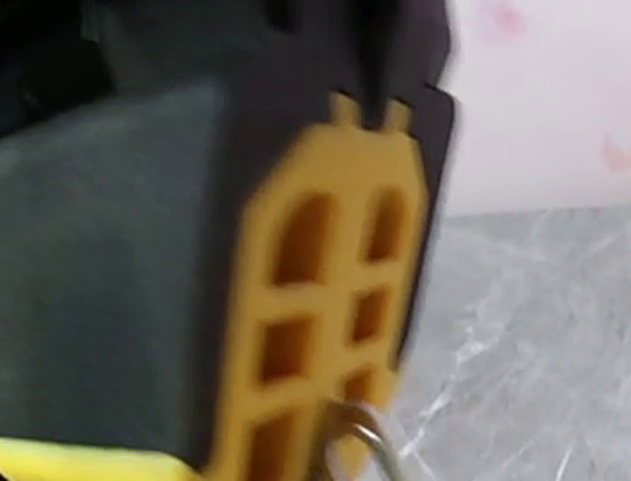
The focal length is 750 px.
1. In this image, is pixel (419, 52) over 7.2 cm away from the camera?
Yes.
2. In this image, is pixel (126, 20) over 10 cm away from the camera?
No.
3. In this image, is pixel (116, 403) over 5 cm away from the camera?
Yes.
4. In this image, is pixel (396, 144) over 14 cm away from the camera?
No.
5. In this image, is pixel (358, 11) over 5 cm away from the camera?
Yes.
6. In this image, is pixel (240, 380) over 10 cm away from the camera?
No.
